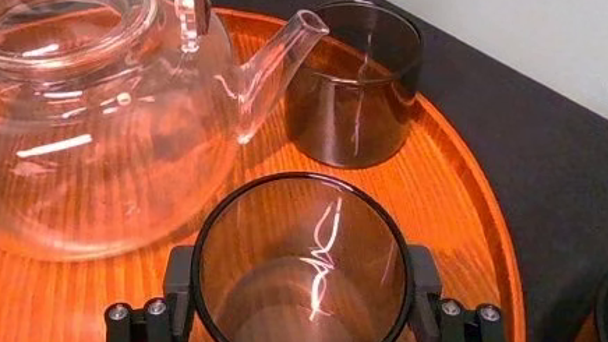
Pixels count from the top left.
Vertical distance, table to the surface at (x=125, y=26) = 0.09 metres
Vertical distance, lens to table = 0.21 metres
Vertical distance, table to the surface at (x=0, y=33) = 0.10 metres
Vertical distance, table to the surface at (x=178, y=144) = 0.05 metres
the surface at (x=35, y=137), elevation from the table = 0.07 metres
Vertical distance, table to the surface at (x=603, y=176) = 0.00 metres
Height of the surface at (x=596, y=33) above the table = 0.04 metres
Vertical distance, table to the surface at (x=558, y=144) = 0.00 metres
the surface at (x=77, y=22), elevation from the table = 0.10 metres
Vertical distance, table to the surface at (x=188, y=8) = 0.10 metres
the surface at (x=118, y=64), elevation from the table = 0.09 metres
